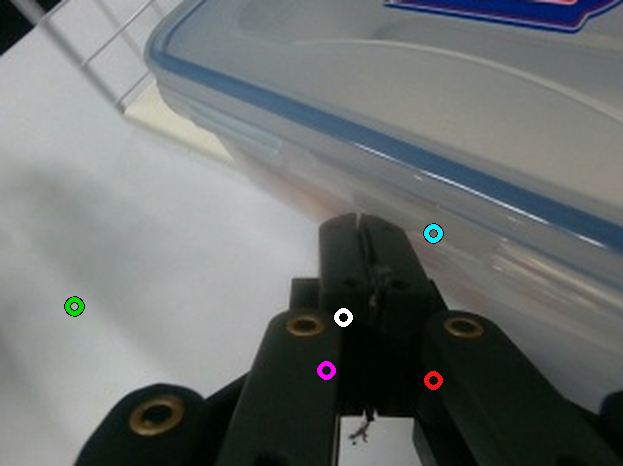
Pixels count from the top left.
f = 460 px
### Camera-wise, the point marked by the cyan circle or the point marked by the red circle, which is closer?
the point marked by the red circle

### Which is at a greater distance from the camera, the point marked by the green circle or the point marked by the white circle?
the point marked by the green circle

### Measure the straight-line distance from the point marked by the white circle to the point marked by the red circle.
1.9 centimetres

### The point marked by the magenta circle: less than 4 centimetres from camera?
no

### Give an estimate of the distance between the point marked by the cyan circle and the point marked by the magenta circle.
5.5 centimetres

